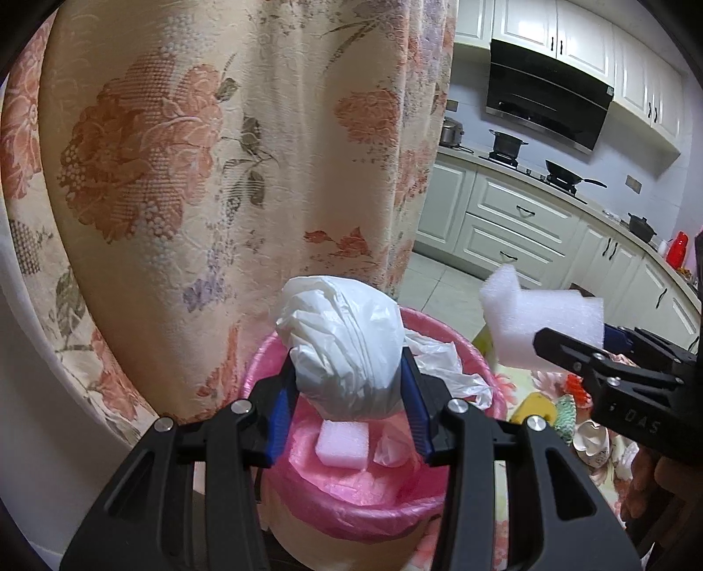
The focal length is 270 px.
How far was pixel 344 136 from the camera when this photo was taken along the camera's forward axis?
0.808ft

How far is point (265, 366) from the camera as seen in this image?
238 millimetres

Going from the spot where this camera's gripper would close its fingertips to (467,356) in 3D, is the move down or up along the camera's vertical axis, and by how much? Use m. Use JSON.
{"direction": "down", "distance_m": 0.039}

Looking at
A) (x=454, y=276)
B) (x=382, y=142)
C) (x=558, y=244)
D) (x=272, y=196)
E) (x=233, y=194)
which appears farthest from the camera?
(x=454, y=276)

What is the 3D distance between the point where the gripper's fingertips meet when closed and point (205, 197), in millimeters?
118

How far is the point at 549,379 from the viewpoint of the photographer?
32.7cm

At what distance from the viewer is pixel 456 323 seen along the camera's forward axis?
4.456 ft

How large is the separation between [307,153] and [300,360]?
0.20 m

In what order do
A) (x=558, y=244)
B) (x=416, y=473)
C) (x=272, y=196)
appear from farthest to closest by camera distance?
(x=558, y=244), (x=416, y=473), (x=272, y=196)

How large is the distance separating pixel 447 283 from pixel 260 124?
1.64 meters

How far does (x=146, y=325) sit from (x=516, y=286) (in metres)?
0.24

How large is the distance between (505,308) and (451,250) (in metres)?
1.73

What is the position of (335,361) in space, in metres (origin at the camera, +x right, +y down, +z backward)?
(-0.005, 0.028, -0.101)

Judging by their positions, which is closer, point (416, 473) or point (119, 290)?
point (119, 290)

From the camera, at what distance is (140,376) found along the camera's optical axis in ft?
0.43

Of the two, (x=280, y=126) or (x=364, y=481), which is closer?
(x=280, y=126)

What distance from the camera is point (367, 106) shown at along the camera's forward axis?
0.760 ft

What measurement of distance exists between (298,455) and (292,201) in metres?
0.33

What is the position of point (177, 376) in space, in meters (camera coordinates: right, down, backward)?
(-0.110, 0.056, -0.142)

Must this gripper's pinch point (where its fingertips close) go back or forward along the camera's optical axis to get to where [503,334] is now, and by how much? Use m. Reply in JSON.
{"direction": "forward", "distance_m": 0.028}

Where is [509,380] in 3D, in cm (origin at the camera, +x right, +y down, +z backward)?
(23.2, 13.2, -32.8)

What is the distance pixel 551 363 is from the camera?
12.8 centimetres

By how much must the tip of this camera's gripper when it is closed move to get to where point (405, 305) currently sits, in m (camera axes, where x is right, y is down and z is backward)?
(0.299, 0.050, -1.310)

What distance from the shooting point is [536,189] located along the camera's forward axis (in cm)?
126.4

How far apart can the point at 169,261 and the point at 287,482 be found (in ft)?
0.50

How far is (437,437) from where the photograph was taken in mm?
67

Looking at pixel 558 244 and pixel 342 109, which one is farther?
pixel 558 244
